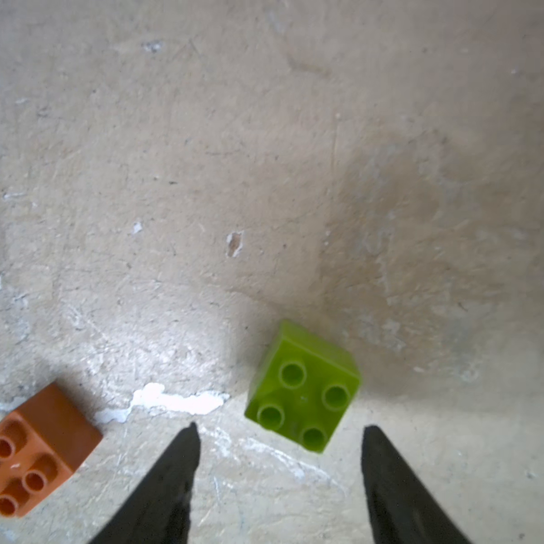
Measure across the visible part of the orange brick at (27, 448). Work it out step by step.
Real size: about 3.2 cm
Endpoints: (1, 420), (60, 485)
Size in the image = sqrt((60 - 1)^2 + (485 - 420)^2) = 88 px
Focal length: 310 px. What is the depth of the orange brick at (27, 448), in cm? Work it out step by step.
Depth = focal length * real size / size in the image = 310 * 3.2 / 88 = 11.3 cm
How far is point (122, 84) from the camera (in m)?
0.110
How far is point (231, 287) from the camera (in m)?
0.121
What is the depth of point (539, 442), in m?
0.128
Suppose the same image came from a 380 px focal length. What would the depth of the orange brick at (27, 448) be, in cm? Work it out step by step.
Depth = focal length * real size / size in the image = 380 * 3.2 / 88 = 13.8 cm
